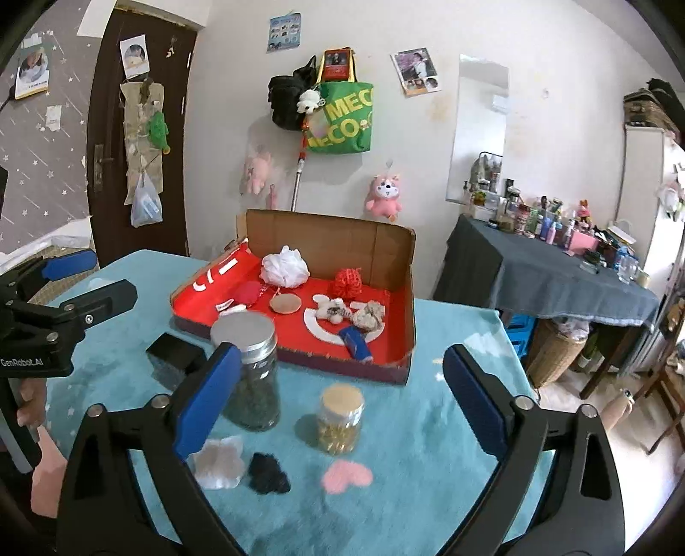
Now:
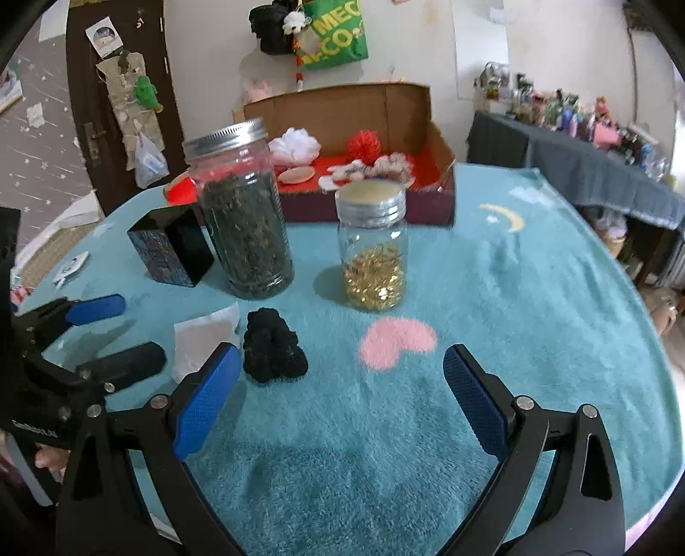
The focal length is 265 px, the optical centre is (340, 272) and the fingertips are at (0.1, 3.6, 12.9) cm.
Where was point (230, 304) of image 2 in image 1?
[233, 431]
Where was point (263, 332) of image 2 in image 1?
[266, 473]
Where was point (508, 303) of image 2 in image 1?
[428, 457]
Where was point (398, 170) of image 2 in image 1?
[371, 326]
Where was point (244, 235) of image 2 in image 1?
[252, 402]
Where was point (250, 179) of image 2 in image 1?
[262, 376]
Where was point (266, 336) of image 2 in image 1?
[268, 475]
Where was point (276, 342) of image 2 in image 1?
[273, 478]
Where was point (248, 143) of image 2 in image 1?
[266, 357]
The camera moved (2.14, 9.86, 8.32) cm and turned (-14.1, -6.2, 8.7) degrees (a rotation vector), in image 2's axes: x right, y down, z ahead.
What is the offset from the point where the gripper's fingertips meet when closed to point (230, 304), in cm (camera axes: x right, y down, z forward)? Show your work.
Same point in image 1: (233, 431)
Lens distortion: too large to triangulate
Estimated depth ≈ 19.8 cm
Right of the camera ≈ -8.7 cm
Down from the camera ≈ 2.5 cm
Offset = (right, down, depth) − fingertips = (-8.7, 2.5, 19.8) − (0.1, 3.6, 12.9) = (-8.8, -1.1, 6.9) cm
If I closed now, would that point be between the fingertips? no
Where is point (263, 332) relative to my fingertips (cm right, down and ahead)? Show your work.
Same point in image 1: (266, 473)
Lens distortion: too large to triangulate
Estimated depth ≈ 13.5 cm
Right of the camera ≈ -4.1 cm
Down from the camera ≈ 3.2 cm
Offset = (right, down, depth) − fingertips = (-4.1, 3.2, 13.5) − (0.1, 3.6, 12.9) = (-4.2, -0.4, 0.6) cm
If I closed now, would that point be between the fingertips? maybe
